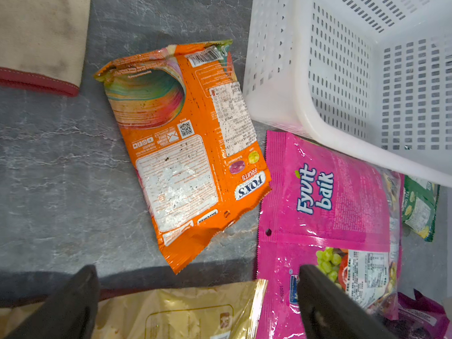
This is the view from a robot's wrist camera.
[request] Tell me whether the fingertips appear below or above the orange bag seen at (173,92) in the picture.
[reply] Below.
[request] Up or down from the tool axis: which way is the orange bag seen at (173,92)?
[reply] Up.
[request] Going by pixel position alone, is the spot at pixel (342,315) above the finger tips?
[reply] No.
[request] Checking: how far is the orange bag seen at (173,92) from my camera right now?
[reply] Around 18.2 centimeters.
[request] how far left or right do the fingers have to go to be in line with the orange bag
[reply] 1.7 centimeters left.
